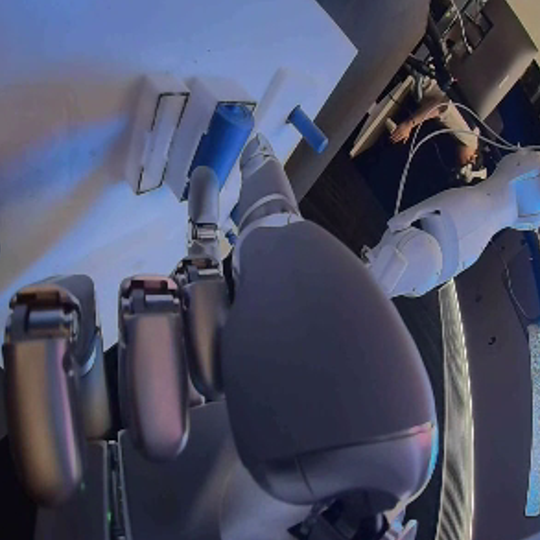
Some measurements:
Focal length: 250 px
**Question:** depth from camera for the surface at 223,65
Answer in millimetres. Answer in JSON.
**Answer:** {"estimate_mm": 123}

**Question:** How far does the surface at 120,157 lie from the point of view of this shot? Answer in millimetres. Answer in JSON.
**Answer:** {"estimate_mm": 112}

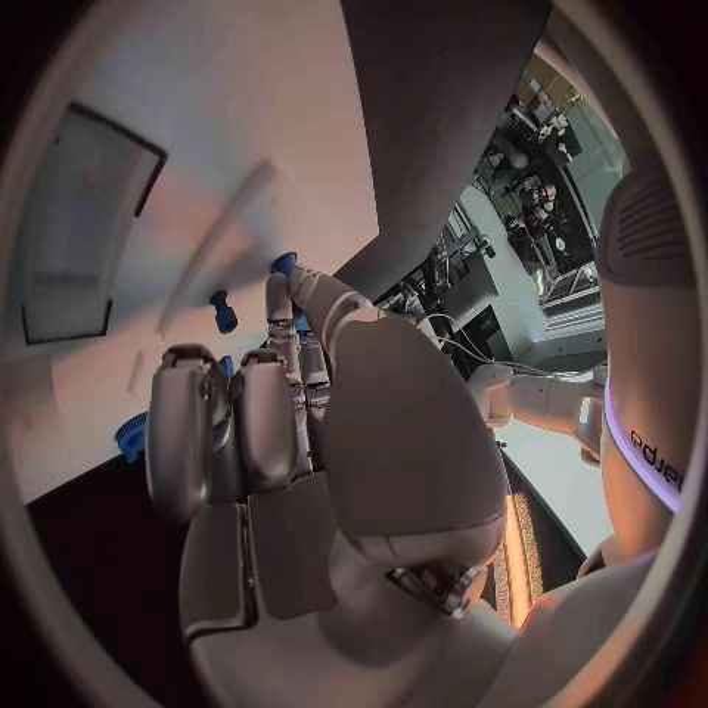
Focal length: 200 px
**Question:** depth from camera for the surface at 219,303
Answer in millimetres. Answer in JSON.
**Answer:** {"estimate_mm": 108}

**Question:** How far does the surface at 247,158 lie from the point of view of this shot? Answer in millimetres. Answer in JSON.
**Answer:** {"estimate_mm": 62}

